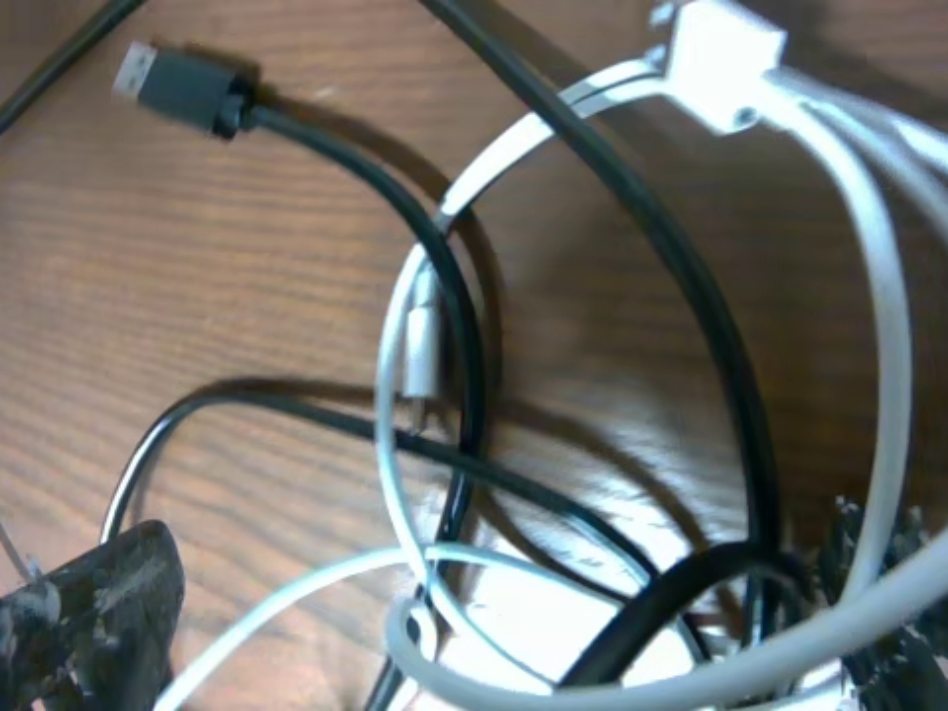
1. Tell me whether the black USB plug is left or right of the end effector. Tell me briefly.
Left, I think.
2. How much more forward travel do the fingers need to be level with the black USB plug in centimetres? Tell me briefly.
8.0cm or so.
